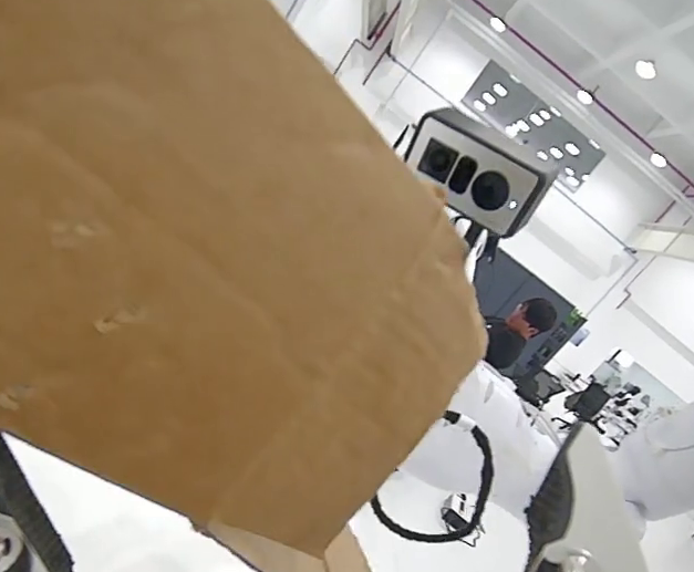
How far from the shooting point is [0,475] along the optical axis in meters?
0.082

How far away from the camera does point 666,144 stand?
7.427 metres

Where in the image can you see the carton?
(63,174)

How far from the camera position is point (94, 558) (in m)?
0.354

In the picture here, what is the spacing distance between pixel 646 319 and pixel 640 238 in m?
1.060

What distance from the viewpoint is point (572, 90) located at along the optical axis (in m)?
7.811

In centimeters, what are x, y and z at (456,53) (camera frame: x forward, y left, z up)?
(803.0, -143.9, 305.8)

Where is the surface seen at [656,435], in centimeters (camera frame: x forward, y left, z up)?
(47.0, -27.2, -12.9)

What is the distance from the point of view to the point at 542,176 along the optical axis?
0.258 metres

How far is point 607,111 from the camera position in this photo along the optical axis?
25.336ft

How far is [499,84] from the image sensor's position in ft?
26.188

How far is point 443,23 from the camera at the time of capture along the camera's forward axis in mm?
8053

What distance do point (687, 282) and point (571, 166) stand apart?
2125 mm
